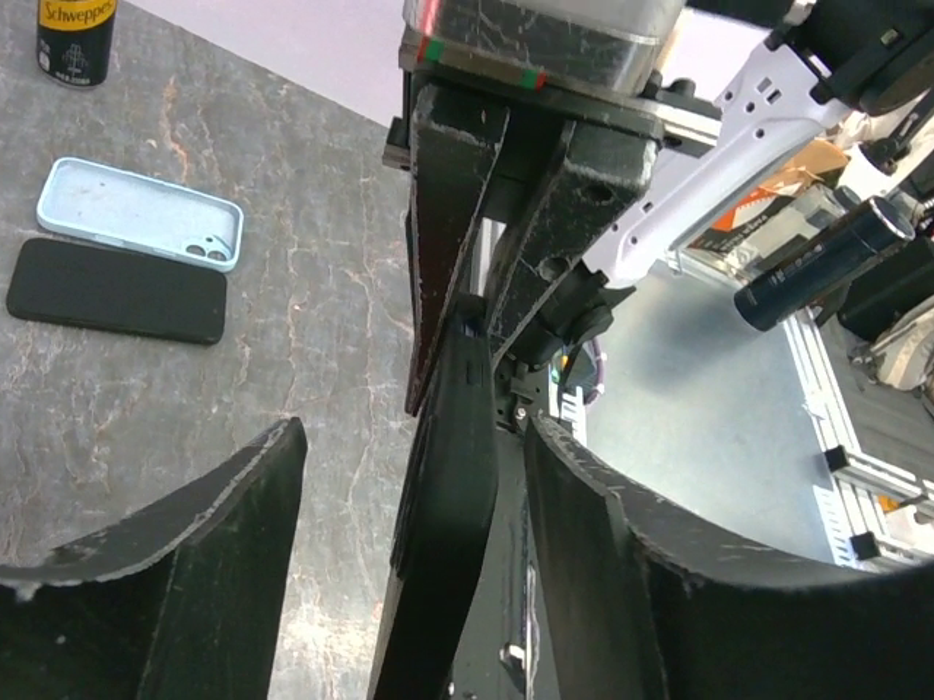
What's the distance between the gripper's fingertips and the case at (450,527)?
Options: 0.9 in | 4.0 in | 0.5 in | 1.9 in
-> 1.9 in
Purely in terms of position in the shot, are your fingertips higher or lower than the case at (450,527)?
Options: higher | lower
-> higher
